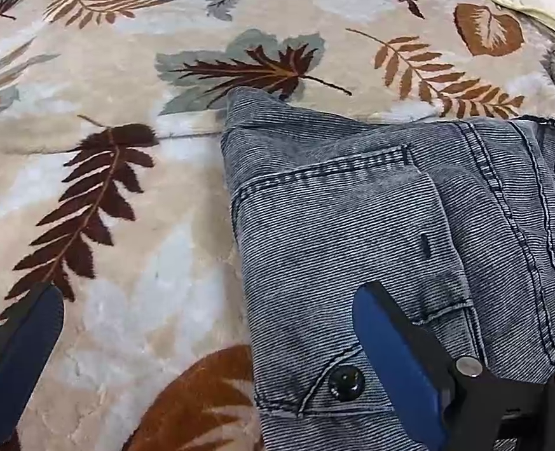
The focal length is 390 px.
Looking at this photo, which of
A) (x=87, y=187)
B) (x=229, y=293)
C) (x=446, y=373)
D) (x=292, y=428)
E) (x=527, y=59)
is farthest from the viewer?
(x=527, y=59)

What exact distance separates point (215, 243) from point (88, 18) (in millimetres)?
294

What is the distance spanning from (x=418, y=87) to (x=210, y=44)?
187 mm

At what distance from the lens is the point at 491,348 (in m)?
0.139

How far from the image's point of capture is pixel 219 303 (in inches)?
7.54

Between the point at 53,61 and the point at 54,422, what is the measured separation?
0.295m

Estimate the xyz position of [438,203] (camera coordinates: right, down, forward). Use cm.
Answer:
(7.3, -0.8, 16.5)

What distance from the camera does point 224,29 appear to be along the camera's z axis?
1.075 feet

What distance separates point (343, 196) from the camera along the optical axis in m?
0.174

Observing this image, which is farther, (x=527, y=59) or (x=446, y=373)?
(x=527, y=59)

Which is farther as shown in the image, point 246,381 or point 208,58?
point 208,58

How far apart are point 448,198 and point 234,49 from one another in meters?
0.228

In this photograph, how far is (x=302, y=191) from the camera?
176 mm

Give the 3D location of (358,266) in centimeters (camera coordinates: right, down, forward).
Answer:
(3.4, 1.7, 16.0)

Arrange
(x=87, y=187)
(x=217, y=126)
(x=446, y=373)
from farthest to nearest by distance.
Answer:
(x=217, y=126)
(x=87, y=187)
(x=446, y=373)

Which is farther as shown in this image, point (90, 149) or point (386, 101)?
point (386, 101)

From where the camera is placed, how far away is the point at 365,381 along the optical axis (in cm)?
13.9

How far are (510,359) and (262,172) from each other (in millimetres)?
144

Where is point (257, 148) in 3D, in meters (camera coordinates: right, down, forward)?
(-0.010, -0.039, 0.194)

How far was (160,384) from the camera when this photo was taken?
0.165 metres

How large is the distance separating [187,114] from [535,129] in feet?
0.791

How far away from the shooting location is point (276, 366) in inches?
5.83

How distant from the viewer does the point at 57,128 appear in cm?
23.9
